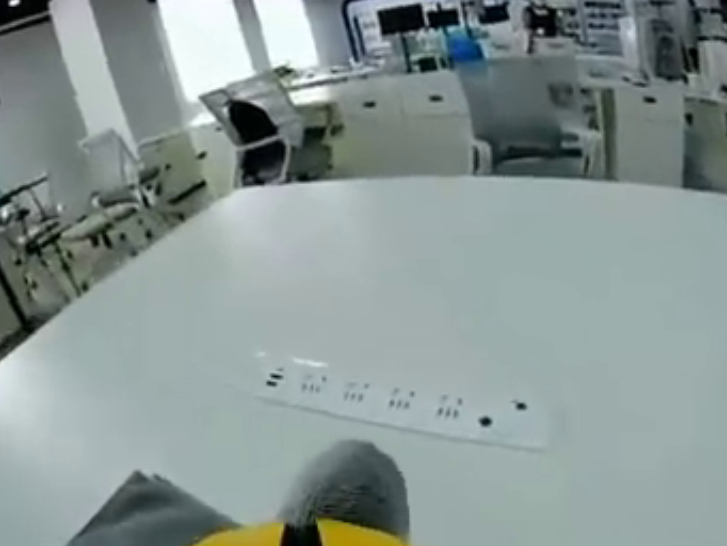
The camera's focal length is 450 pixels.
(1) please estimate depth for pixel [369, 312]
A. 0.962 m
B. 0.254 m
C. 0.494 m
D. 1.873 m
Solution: C.
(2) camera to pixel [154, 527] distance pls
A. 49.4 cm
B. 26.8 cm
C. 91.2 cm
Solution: B.
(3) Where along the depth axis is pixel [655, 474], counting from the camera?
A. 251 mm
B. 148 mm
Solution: A.
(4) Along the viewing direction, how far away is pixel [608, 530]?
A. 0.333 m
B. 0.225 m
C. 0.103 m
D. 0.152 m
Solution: B.
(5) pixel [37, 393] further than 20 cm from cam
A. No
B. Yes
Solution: B.
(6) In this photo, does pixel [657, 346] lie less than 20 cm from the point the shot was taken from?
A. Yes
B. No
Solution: B.
